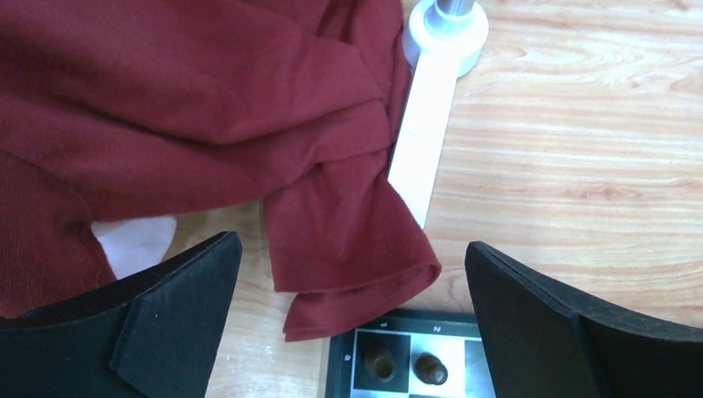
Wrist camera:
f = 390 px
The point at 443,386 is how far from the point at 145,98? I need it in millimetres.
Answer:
208 millimetres
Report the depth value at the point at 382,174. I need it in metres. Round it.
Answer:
0.25 metres
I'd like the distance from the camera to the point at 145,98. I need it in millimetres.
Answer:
150 millimetres
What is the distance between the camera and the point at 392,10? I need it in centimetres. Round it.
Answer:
28 centimetres
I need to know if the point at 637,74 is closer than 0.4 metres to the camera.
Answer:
Yes
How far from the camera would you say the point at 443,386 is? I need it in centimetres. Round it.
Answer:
22 centimetres
